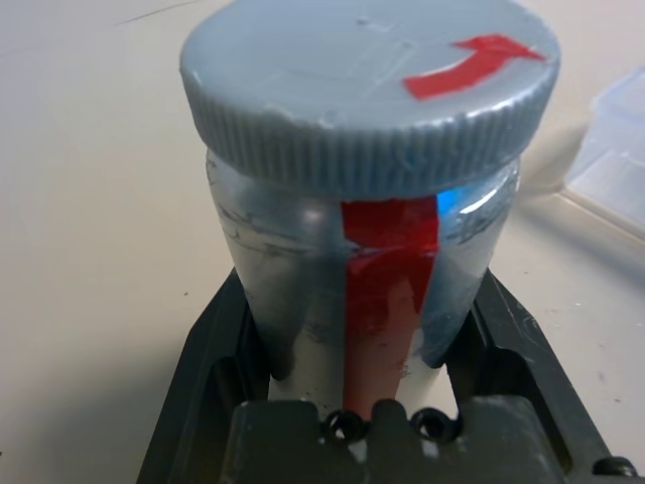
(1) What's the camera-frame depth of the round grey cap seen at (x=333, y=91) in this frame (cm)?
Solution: 4.7 centimetres
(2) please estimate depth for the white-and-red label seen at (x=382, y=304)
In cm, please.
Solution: 6.3 centimetres
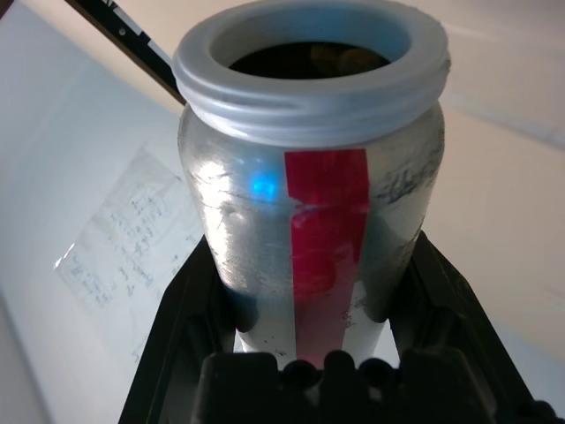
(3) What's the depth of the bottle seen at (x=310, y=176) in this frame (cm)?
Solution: 5.4 centimetres
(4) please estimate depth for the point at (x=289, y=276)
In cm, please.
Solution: 6.9 centimetres
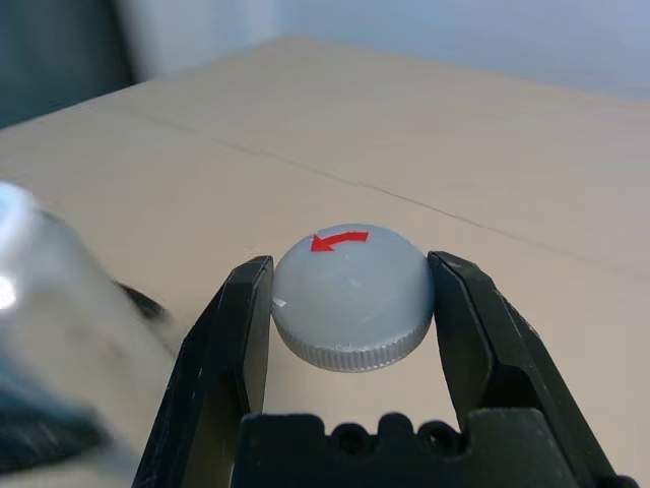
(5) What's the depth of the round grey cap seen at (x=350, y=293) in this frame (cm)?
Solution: 11.4 centimetres
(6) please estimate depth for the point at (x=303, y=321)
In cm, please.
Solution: 11.2 centimetres
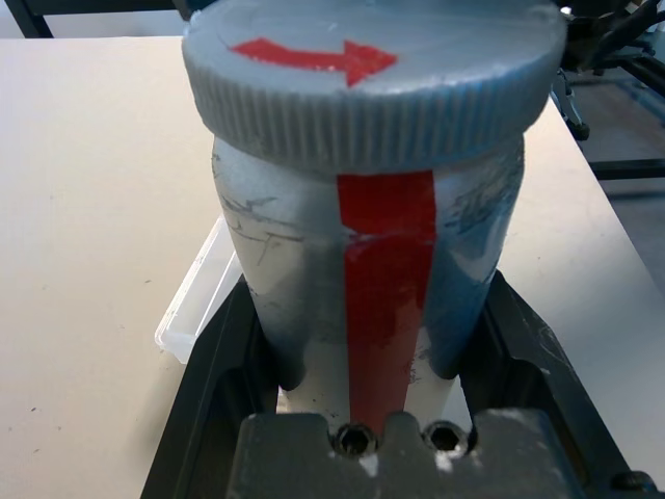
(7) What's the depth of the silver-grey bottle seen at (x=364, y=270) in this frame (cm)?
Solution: 6.0 centimetres
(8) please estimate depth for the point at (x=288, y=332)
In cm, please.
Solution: 7.6 centimetres
